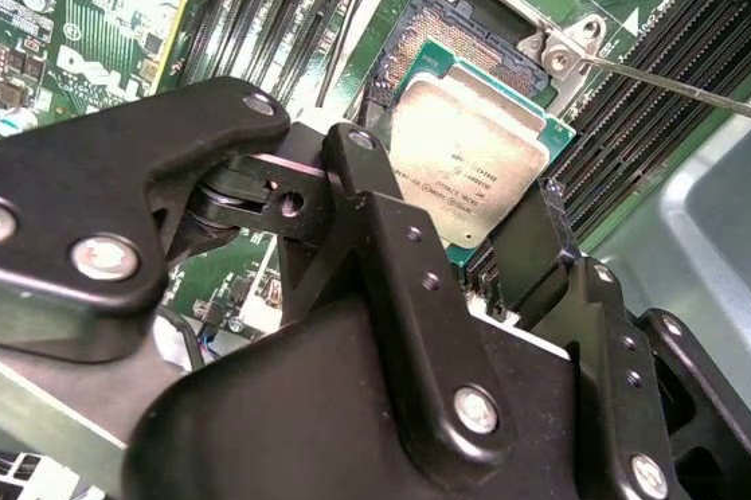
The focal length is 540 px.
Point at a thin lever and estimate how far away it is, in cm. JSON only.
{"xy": [677, 88], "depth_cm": 13.1}
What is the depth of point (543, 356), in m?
0.095
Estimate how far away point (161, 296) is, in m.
0.065
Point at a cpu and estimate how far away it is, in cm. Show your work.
Pixel: (469, 168)
Opposite edges: (394, 106), (523, 194)
Size in pixels = √((523 − 394)² + (194 − 106)²) = 156 px
Actual size ≈ 4.4 cm
Depth = focal length × actual size / size in pixels = 540 × 4.4 / 156 = 15.2 cm
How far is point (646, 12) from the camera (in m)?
0.165
